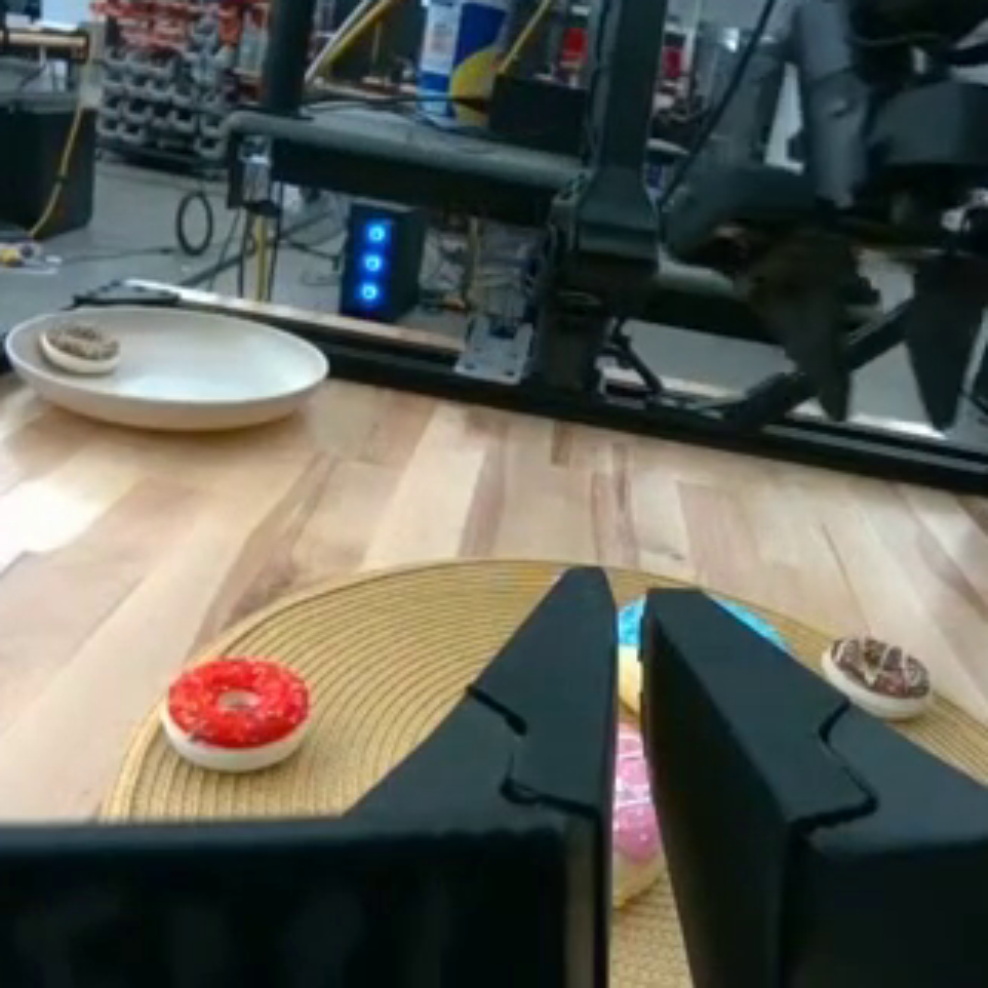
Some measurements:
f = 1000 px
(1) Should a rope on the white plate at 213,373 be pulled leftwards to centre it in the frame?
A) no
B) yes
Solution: A) no
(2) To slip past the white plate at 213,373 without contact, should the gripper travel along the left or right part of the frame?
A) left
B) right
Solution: B) right
